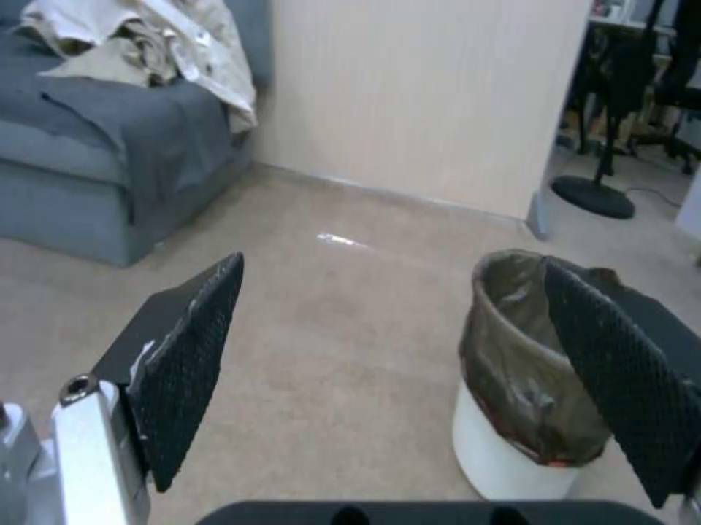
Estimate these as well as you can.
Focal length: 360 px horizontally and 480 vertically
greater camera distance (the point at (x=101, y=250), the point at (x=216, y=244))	the point at (x=216, y=244)
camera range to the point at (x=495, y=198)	143.4cm
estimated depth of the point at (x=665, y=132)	293.3cm
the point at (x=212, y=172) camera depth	105.8cm
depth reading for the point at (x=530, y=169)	138.3cm
